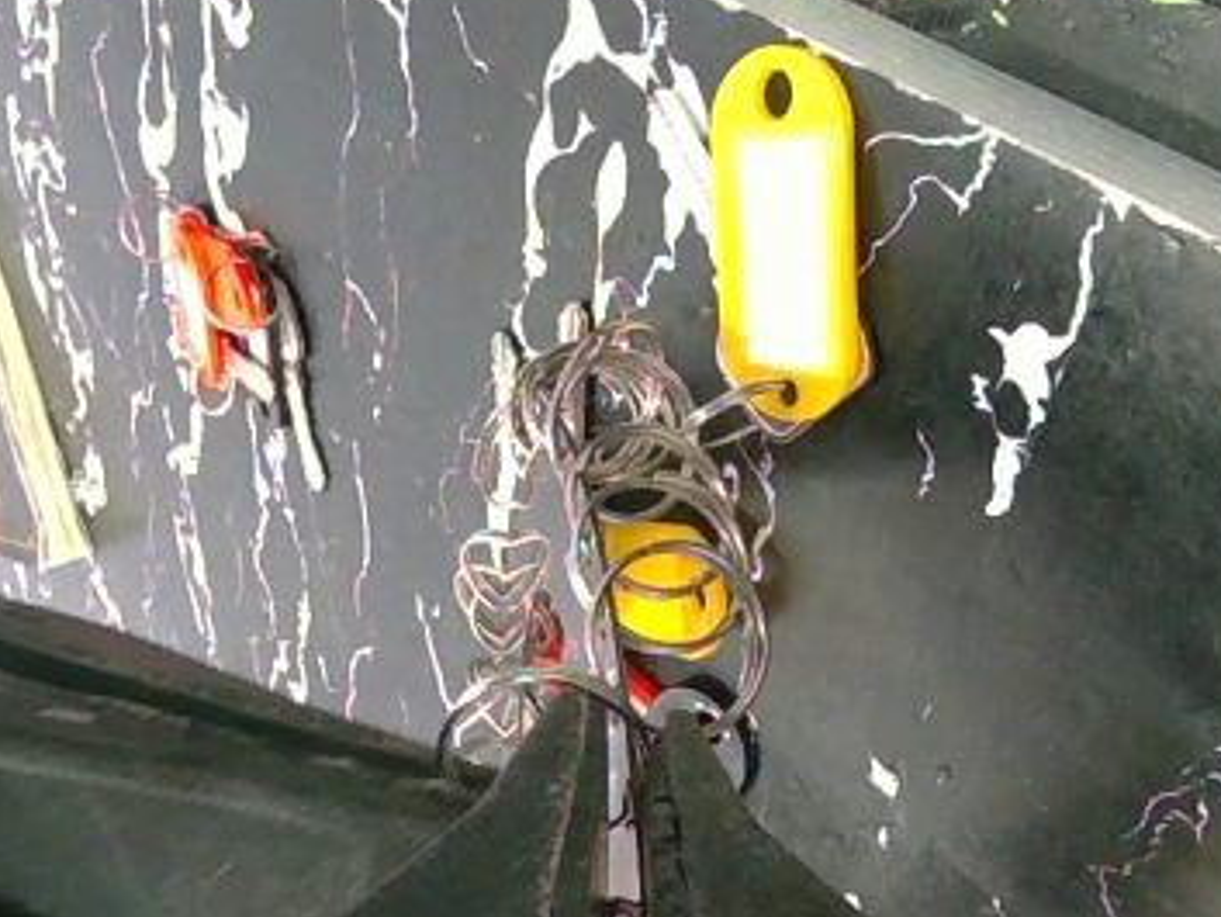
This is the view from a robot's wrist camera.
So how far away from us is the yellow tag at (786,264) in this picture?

17.8 cm

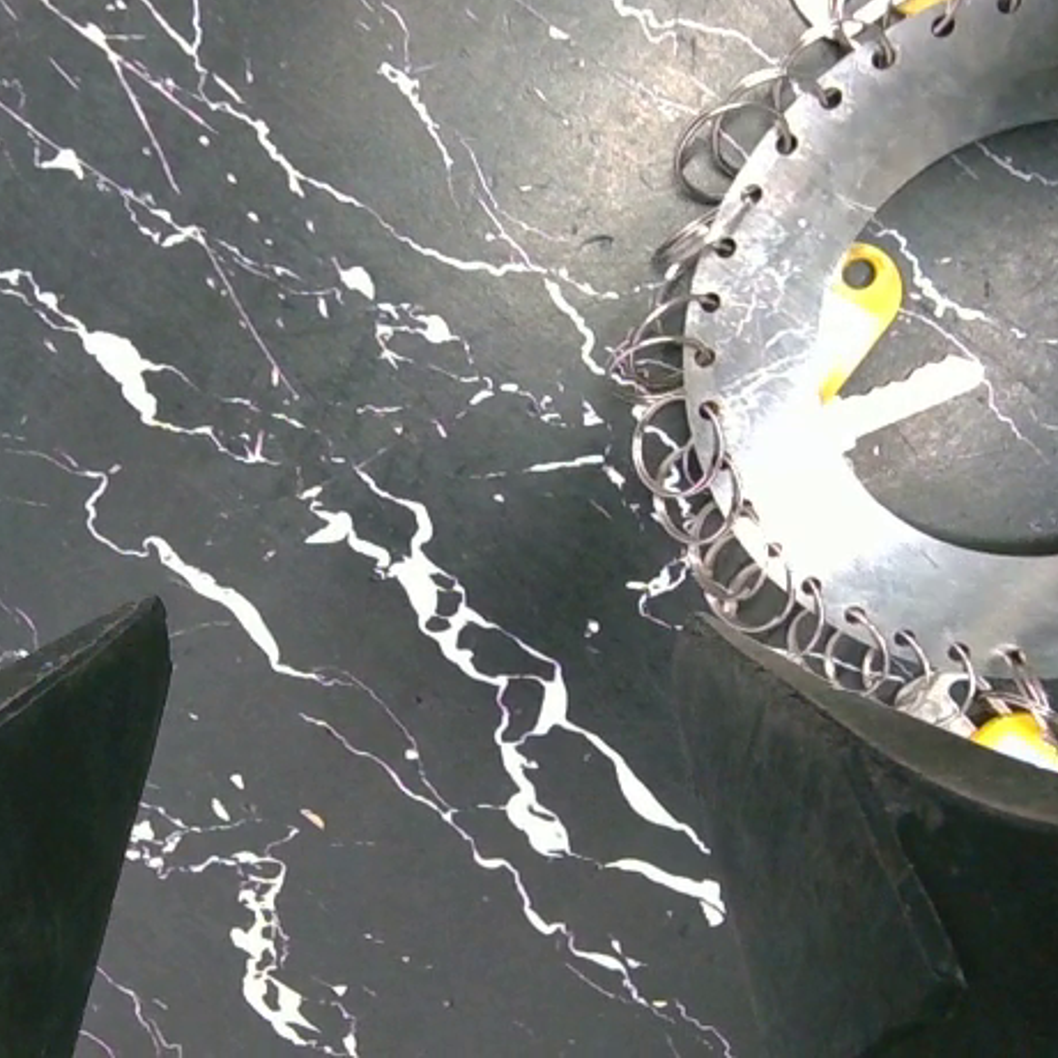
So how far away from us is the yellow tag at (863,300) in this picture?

18.8 cm

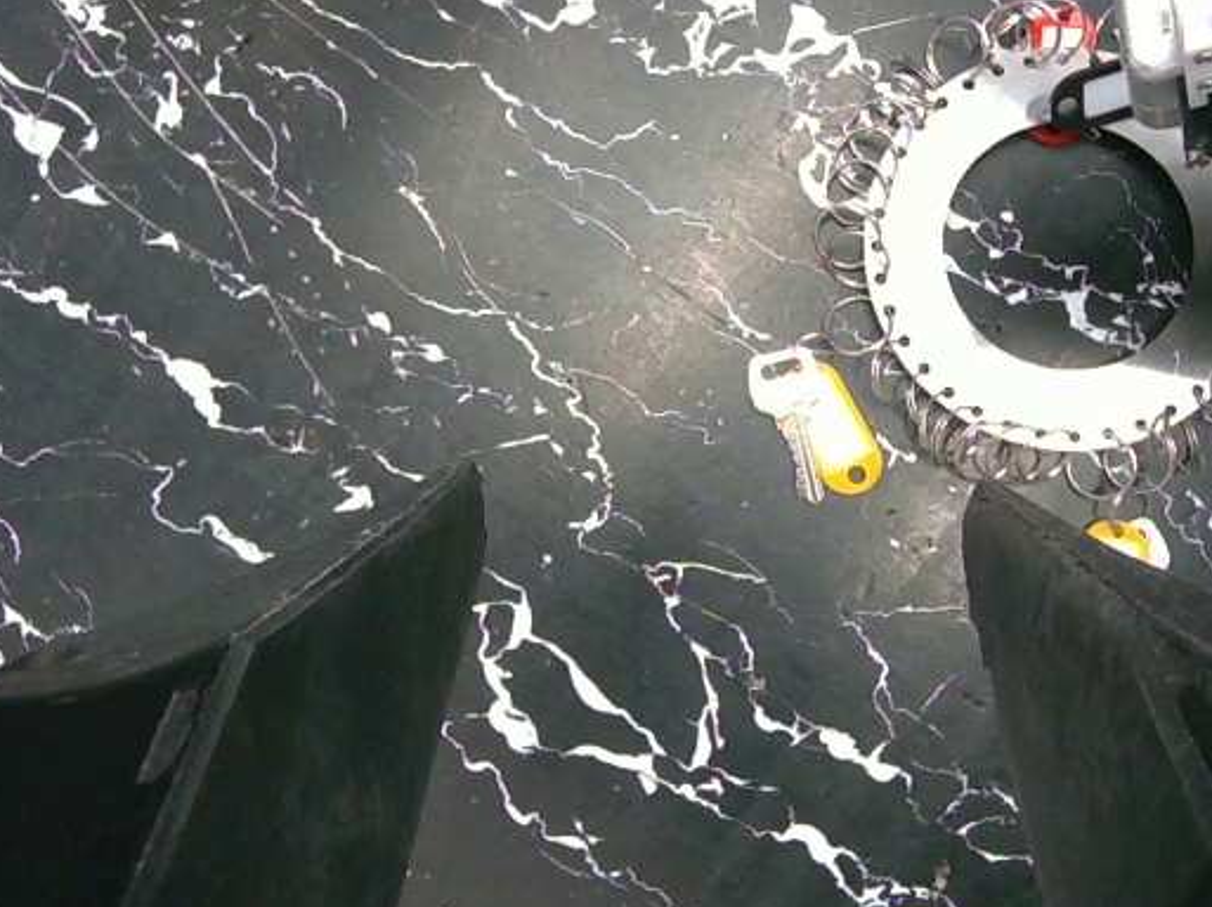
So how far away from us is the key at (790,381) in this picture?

32.0 cm

